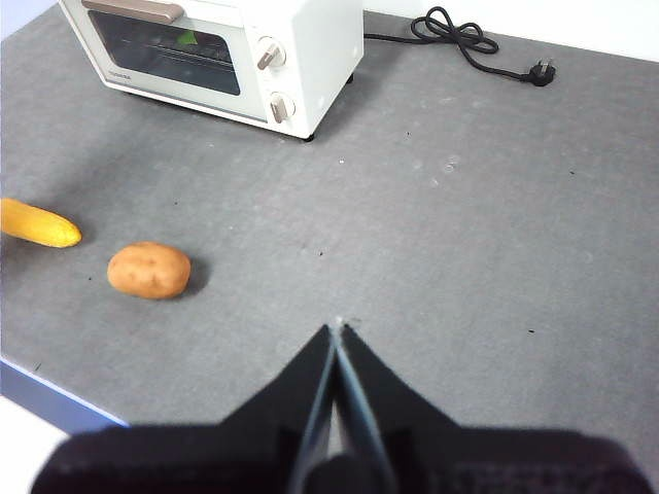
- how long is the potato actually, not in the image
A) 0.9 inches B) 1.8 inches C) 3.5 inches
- C)
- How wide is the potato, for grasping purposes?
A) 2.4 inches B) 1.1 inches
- A)
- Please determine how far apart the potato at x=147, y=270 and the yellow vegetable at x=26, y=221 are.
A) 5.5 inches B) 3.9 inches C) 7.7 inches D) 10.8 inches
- C)
